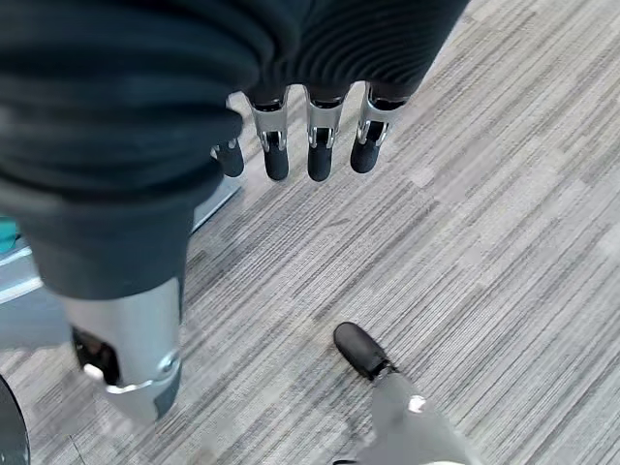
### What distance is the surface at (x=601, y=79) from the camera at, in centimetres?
66.8

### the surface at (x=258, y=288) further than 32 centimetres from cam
yep

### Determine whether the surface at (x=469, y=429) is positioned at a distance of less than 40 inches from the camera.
yep

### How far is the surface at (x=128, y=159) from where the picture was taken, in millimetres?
49

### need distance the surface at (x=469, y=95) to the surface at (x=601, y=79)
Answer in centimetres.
29.1

